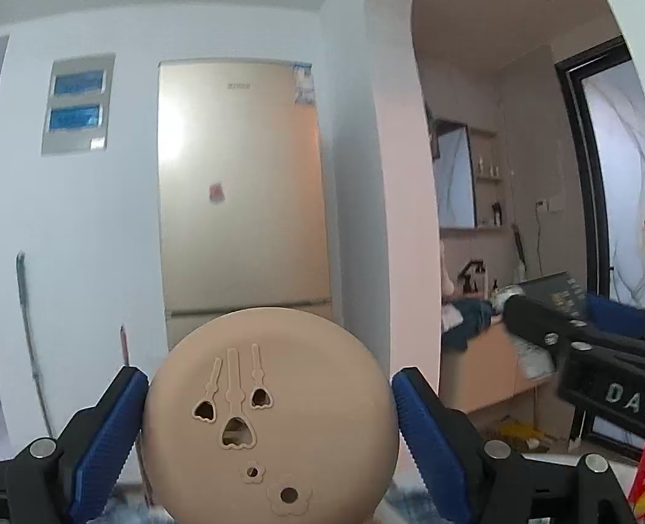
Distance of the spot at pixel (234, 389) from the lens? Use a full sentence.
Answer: The camera's distance to the spot at pixel (234, 389) comes out to 9.6 cm.
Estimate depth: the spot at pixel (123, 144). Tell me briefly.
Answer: The depth at the spot at pixel (123, 144) is 143.4 cm.
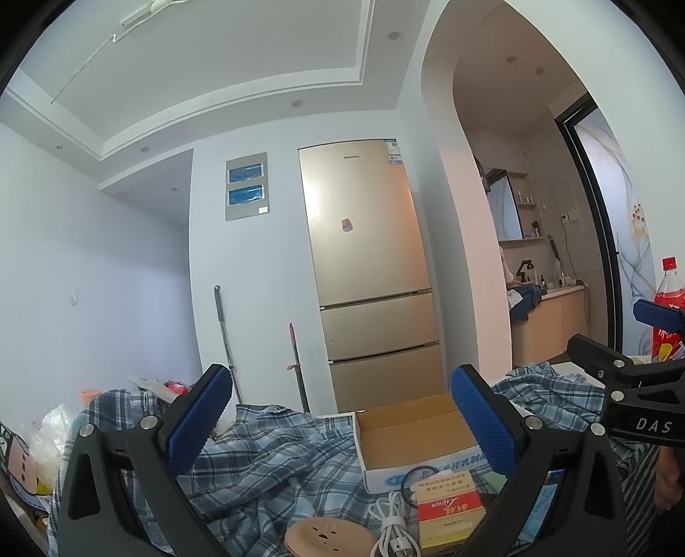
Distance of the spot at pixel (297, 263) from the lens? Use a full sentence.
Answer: The camera's distance to the spot at pixel (297, 263) comes out to 167.3 cm.
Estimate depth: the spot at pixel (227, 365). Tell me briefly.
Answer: The depth at the spot at pixel (227, 365) is 161.3 cm.
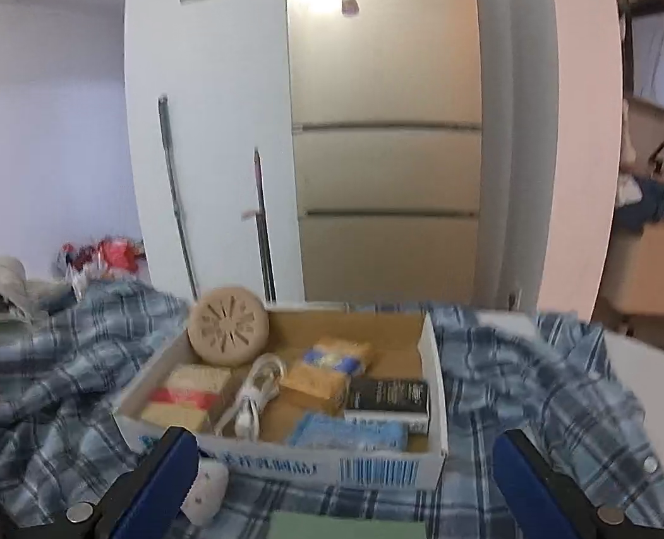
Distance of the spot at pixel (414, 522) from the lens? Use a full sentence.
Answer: The camera's distance to the spot at pixel (414, 522) comes out to 19.6 cm.
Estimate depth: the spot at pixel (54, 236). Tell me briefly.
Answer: The depth at the spot at pixel (54, 236) is 244.2 cm.
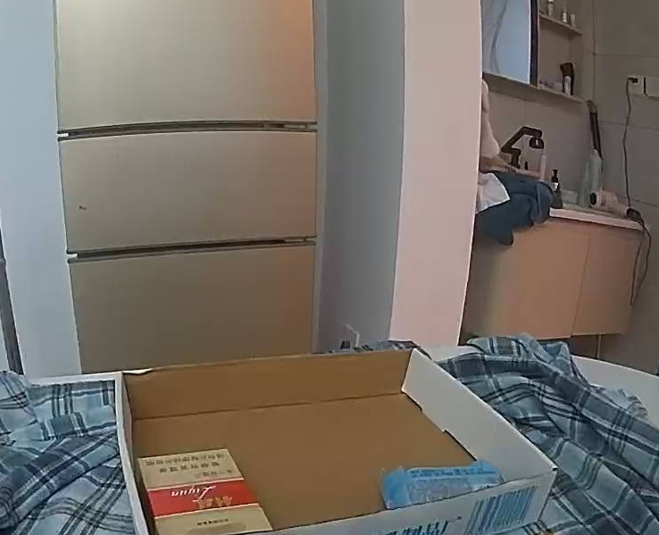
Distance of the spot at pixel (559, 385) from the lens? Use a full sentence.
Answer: The camera's distance to the spot at pixel (559, 385) comes out to 40.6 cm.
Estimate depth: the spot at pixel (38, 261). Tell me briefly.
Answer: The depth at the spot at pixel (38, 261) is 142.0 cm.
